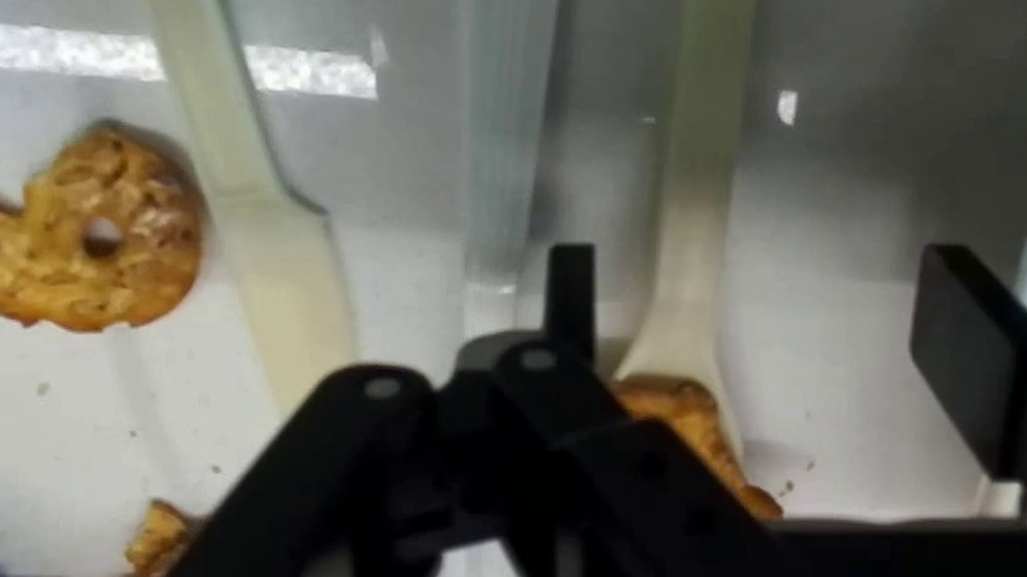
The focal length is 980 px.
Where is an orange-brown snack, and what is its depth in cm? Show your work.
Position in the image: (77, 281)
Edge pixels: (40, 171), (127, 323)
Apparent size = √((127 - 40)² + (323 - 171)²) = 175 px
Actual size ≈ 2.8 cm
Distance from the camera = focal length · actual size / apparent size = 980 · 2.8 / 175 = 15.7 cm
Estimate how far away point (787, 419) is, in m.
0.193
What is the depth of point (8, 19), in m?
0.148
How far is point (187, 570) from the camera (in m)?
0.087
